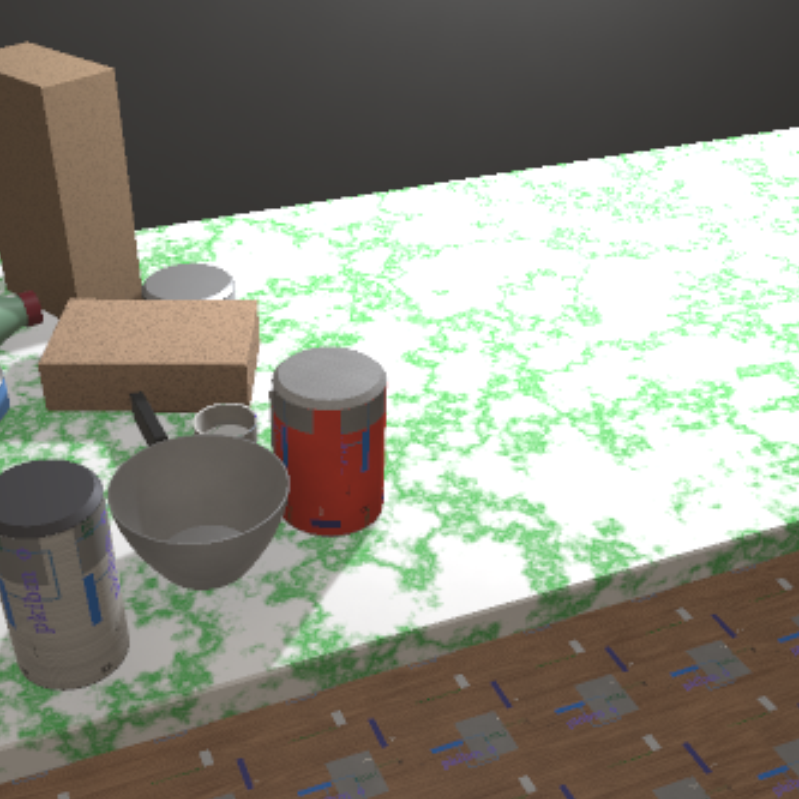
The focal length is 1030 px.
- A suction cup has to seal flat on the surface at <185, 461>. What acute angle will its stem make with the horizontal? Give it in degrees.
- Approximately 18°
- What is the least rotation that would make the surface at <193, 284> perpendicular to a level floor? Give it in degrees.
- Approximately 90°
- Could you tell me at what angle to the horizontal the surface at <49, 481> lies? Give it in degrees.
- Approximately 0°
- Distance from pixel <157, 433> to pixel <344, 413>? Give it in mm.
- Approximately 183 millimeters
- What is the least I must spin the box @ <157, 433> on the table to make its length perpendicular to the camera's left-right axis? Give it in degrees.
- Approximately 28°
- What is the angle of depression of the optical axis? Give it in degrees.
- Approximately 32°
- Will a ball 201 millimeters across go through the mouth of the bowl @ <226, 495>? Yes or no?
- No
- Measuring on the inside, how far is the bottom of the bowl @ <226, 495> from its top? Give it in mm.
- Approximately 58 millimeters
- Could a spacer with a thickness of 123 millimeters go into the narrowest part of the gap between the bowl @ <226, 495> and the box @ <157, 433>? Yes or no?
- No
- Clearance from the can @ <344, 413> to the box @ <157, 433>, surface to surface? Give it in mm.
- Approximately 94 millimeters
